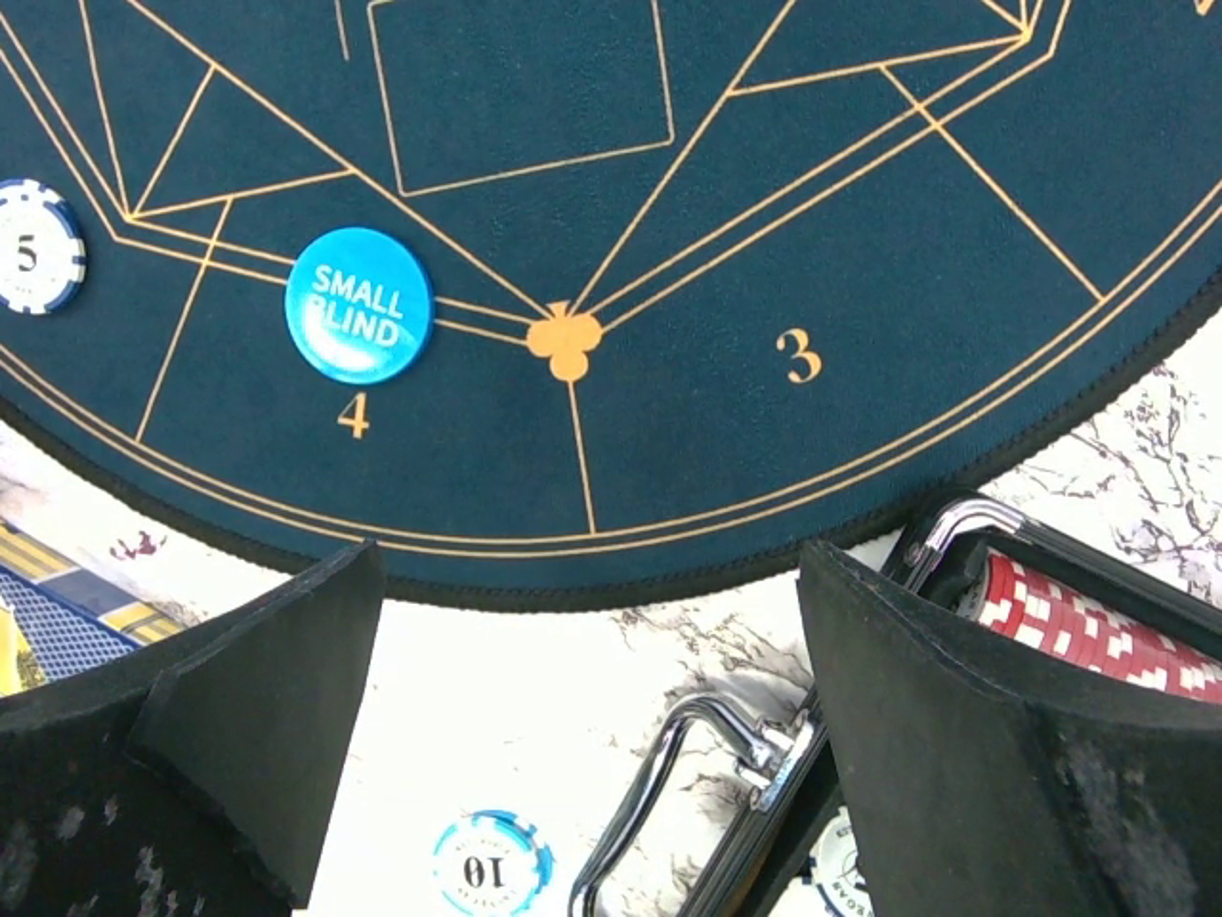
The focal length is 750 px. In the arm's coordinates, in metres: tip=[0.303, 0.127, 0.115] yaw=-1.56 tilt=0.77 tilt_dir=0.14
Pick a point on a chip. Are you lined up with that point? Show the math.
Chip: at (41, 234)
Where the gripper would land if it went straight down: (639, 490)
Gap right in the picture ≈ -0.207 m
Gap up in the picture ≈ 0.089 m
Picture right, in the arm's axes = (cos(yaw), sin(yaw)) = (cos(-1.56), sin(-1.56)) = (0.011, -1.000)
Picture up, in the arm's axes = (-sin(yaw), cos(yaw)) = (1.000, 0.011)
Move = gap right × picture right + gap up × picture up = -0.207 × (0.011, -1.000) + 0.089 × (1.000, 0.011) = (0.087, 0.208) m
New position = tip + move = (0.303, 0.127) + (0.087, 0.208) = (0.390, 0.335) m
Distance to move = √(0.087² + 0.208²) = 0.225 m
Lined up (within 0.02 m)? 0.225 ≥ 0.02, so no
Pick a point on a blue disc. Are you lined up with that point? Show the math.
Blue disc: at (358, 297)
Where the gripper would land if it went straight down: (639, 490)
Gap right in the picture ≈ -0.090 m
Gap up in the picture ≈ 0.064 m
Picture right, in the arm's axes = (cos(yaw), sin(yaw)) = (cos(-1.56), sin(-1.56)) = (0.011, -1.000)
Picture up, in the arm's axes = (-sin(yaw), cos(yaw)) = (1.000, 0.011)
Move = gap right × picture right + gap up × picture up = -0.090 × (0.011, -1.000) + 0.064 × (1.000, 0.011) = (0.063, 0.091) m
New position = tip + move = (0.303, 0.127) + (0.063, 0.091) = (0.366, 0.218) m
Distance to move = √(0.063² + 0.091²) = 0.111 m
Lined up (within 0.02 m)? 0.111 ≥ 0.02, so no
